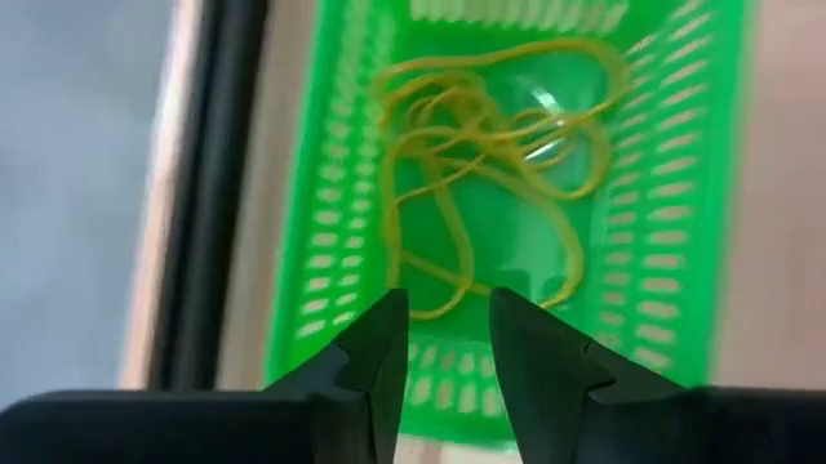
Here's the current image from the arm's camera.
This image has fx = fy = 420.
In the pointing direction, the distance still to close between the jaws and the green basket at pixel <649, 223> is 27 millimetres.
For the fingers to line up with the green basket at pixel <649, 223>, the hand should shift 63 millimetres right.
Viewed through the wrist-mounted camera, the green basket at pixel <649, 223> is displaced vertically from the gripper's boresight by 15 millimetres up.
